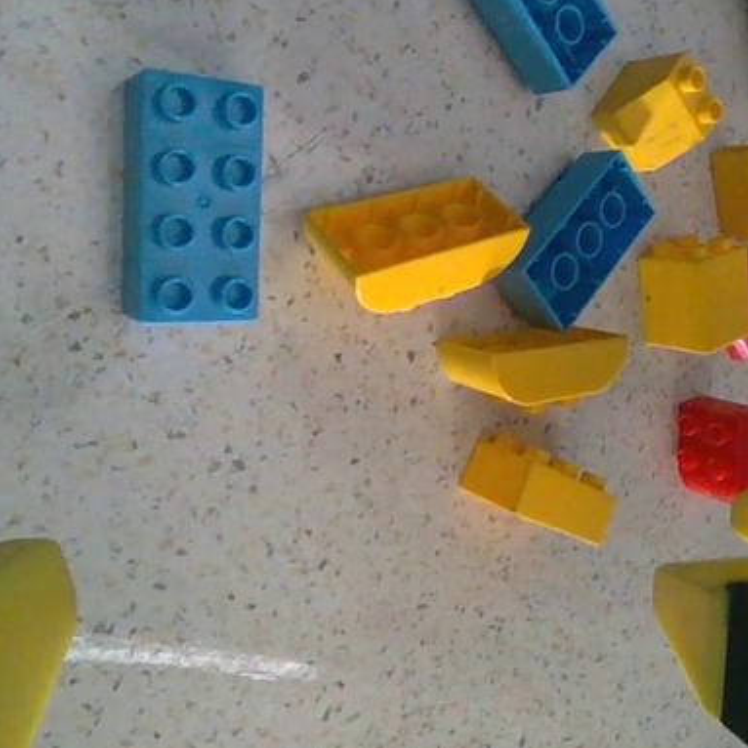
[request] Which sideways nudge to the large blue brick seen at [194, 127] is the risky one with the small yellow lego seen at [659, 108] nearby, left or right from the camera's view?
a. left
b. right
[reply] b
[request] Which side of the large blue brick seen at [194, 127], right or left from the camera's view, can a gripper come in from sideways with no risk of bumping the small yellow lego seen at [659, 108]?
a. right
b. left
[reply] b
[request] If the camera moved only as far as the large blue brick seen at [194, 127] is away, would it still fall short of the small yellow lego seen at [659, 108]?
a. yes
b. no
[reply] a
